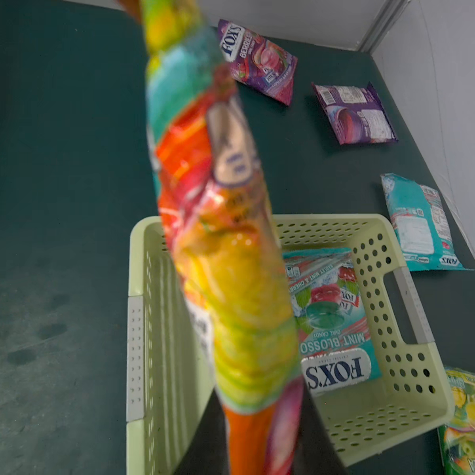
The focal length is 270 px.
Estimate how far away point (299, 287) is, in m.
0.339
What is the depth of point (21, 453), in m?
0.218
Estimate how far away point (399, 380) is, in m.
0.313
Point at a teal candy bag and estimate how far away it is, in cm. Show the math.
Pixel: (414, 203)
Endpoints: (403, 177), (438, 269)
Size in the image = √((438 − 403)² + (269 − 177)²) = 98 px
True size ≈ 16.1 cm
Depth = focal length × true size / size in the image = 270 × 16.1 / 98 = 44.4 cm
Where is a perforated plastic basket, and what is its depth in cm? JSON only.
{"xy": [377, 413], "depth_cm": 30.9}
